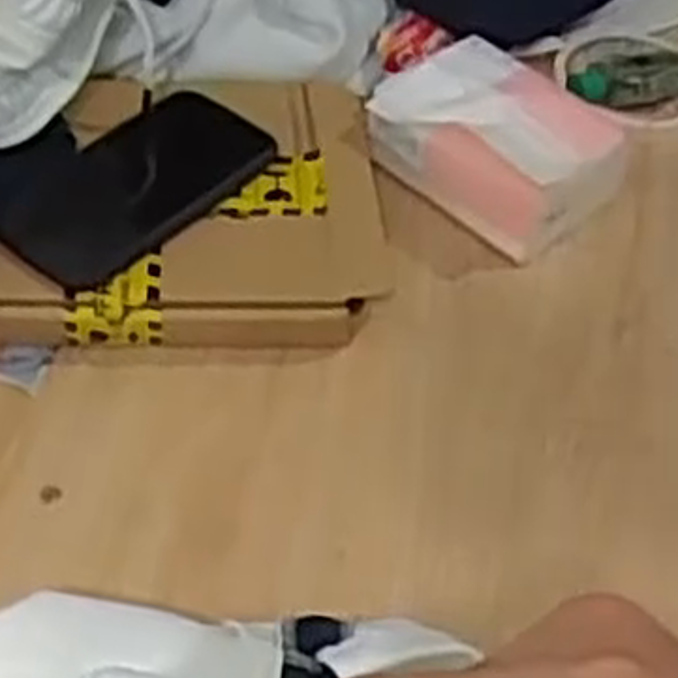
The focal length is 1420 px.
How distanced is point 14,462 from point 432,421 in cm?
20.5

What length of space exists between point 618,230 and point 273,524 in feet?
0.905

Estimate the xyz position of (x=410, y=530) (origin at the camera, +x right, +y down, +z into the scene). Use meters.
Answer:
(0.032, 0.088, 0.672)

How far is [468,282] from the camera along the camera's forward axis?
772 mm

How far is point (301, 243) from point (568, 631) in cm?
46.5

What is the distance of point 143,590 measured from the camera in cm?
64.3

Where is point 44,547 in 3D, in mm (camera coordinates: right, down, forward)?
(-132, 93, 641)

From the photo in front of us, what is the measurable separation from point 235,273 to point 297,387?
65 mm

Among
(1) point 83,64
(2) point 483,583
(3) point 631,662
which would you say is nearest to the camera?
(3) point 631,662

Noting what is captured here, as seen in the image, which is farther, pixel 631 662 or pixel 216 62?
pixel 216 62

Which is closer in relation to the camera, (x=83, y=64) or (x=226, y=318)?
(x=226, y=318)

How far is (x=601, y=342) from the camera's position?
0.753m

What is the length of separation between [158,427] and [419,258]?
0.602ft

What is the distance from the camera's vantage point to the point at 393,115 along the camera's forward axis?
0.788 meters

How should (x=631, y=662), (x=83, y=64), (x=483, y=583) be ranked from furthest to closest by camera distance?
(x=83, y=64)
(x=483, y=583)
(x=631, y=662)

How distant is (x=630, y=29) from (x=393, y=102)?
0.730ft

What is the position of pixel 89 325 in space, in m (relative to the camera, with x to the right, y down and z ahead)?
(-0.123, -0.006, 0.695)

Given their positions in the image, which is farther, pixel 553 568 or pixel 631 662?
pixel 553 568

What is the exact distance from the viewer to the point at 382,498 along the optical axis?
683mm

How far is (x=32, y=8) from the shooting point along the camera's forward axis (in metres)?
0.693

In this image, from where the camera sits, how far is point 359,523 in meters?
0.672

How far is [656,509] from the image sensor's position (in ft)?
2.271

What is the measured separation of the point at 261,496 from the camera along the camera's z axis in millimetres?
679
